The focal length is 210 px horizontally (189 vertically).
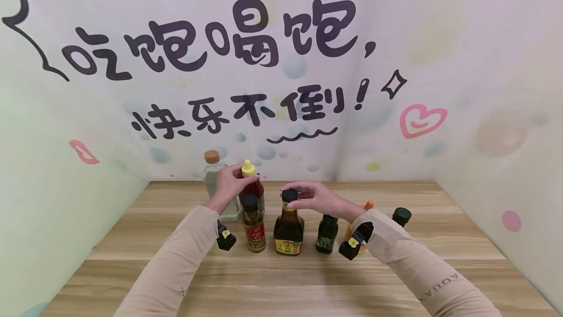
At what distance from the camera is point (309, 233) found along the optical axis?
0.562 metres

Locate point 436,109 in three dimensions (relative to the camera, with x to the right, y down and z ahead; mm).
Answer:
(422, -146, 575)

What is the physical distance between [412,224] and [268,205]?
1.502ft

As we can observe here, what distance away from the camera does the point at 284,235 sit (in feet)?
1.492

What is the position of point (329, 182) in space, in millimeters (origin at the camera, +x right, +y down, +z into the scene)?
(168, 97, 756)

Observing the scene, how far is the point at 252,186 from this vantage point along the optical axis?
510 millimetres

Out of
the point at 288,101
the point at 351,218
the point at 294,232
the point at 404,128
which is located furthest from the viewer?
the point at 404,128

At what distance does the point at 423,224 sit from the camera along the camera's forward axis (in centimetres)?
60.5

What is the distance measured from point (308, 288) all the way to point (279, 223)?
0.162m

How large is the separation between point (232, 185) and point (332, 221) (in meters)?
0.228

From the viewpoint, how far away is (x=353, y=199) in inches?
27.83

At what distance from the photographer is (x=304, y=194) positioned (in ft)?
1.452

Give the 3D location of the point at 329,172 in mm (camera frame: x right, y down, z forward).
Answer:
(162, 54, 718)

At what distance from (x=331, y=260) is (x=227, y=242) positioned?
26.3 cm

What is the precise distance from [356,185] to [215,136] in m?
0.512

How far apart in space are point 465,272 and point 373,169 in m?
0.356

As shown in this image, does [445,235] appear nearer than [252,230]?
No

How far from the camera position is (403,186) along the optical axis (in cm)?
72.9

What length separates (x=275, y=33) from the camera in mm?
430

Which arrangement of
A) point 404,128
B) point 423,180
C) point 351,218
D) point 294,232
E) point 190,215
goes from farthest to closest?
point 423,180 > point 404,128 > point 294,232 > point 351,218 > point 190,215

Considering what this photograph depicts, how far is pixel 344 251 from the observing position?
1.251ft

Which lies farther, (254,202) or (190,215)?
(254,202)

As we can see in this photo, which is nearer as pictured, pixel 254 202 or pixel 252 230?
pixel 254 202
